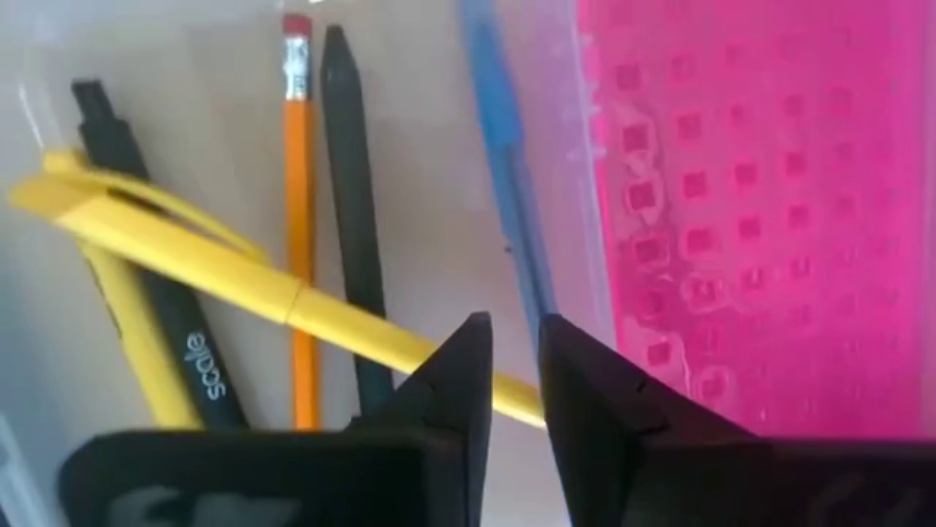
Prompt: Suppose the blue pen near <505, 176> is pushed on its left side, camera view. Does it slide toward the yellow pen near <221, 264>?
Response: no

Prompt: If the yellow pen near <221, 264> switched sides relative to the gripper, would it end up on the camera's right?
Response: yes

